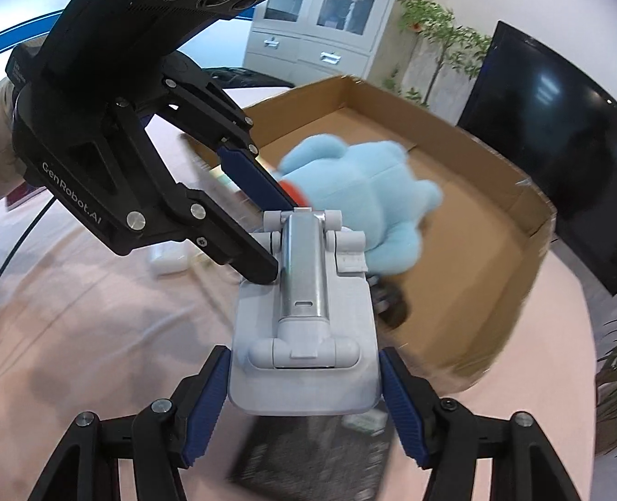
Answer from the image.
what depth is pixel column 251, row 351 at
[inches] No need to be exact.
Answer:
I'd estimate 4 in.
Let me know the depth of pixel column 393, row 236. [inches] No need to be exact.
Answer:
11 in.
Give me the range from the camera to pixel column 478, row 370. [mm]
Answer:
Around 186 mm.
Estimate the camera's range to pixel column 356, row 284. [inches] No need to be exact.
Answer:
It's roughly 5 in from the lens.
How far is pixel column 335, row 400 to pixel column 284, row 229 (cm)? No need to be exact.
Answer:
About 8 cm, straight-line.
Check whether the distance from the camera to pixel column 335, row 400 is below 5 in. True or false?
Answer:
True
